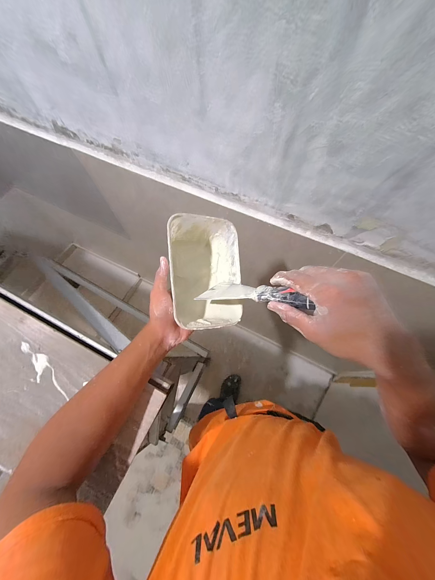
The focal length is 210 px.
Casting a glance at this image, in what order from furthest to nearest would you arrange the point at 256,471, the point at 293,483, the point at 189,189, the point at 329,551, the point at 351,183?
1. the point at 189,189
2. the point at 351,183
3. the point at 256,471
4. the point at 293,483
5. the point at 329,551

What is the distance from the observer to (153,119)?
1.423 feet

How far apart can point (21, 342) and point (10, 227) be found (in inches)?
55.38

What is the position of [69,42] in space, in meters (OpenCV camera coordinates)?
(-0.270, -0.452, 0.390)

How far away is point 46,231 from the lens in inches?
57.47

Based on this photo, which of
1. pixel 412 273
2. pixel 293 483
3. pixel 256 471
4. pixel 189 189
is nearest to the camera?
pixel 293 483

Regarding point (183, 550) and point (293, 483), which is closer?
point (183, 550)

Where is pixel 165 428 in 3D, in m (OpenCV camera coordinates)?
(-0.215, 0.579, 0.891)

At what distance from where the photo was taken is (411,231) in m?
0.381

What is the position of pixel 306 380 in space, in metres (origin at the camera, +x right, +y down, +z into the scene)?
(0.566, 0.573, 1.361)

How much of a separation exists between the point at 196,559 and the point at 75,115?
2.696ft

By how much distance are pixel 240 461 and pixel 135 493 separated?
1.347 metres

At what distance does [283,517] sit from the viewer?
0.654 ft

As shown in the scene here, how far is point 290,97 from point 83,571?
58.1 centimetres

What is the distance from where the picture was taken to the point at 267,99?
0.316 m

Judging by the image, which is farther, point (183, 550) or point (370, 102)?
point (370, 102)

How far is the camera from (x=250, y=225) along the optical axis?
26.34 inches

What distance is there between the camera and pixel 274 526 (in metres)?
0.192

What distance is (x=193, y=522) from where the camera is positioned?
0.708ft

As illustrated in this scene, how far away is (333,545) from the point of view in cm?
17.5

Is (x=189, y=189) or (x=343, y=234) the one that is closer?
(x=343, y=234)

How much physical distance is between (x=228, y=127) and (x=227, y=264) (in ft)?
0.798

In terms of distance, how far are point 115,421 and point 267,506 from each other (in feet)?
0.700
